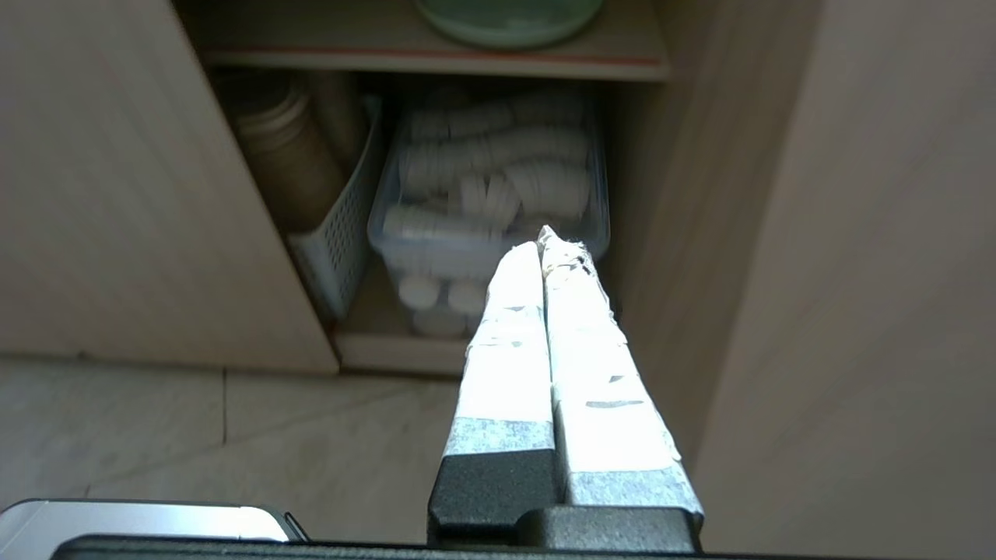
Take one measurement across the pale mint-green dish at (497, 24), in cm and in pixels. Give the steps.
Physical size ≈ 15.3 cm
Endpoints: (433, 24), (584, 24)
Apparent size = 584 − 433 = 151 px
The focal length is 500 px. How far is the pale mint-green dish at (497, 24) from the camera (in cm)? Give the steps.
Depth = focal length × physical size / apparent size = 500 × 15.3 / 151 = 50.7 cm
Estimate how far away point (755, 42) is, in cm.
30.7
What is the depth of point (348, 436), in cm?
76.2
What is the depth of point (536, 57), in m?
0.497
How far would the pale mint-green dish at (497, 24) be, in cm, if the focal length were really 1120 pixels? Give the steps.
Depth = focal length × physical size / apparent size = 1120 × 15.3 / 151 = 113.5 cm
